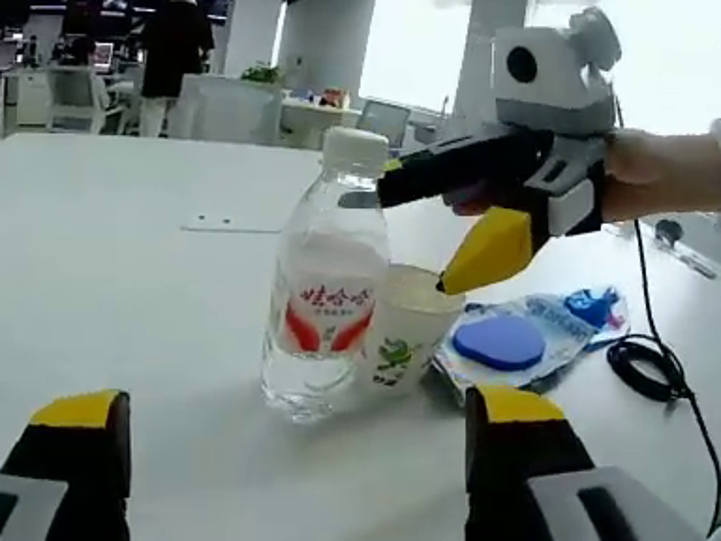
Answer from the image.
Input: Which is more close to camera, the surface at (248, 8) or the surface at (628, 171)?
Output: the surface at (628, 171)
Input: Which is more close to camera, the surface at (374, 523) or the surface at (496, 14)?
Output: the surface at (374, 523)
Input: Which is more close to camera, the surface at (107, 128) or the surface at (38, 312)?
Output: the surface at (38, 312)
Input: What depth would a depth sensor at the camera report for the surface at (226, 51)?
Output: 4.98m
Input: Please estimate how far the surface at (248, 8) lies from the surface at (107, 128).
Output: 3.89m
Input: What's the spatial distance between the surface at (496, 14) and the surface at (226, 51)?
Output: 4.11m
